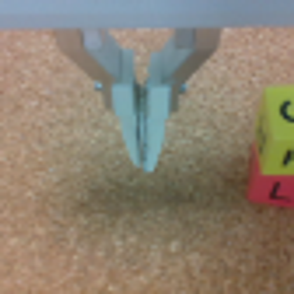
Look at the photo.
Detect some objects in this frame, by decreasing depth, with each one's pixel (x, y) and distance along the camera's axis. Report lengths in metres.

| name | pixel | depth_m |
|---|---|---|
| red letter block | [274, 190] | 0.211 |
| yellow-green letter block | [274, 120] | 0.175 |

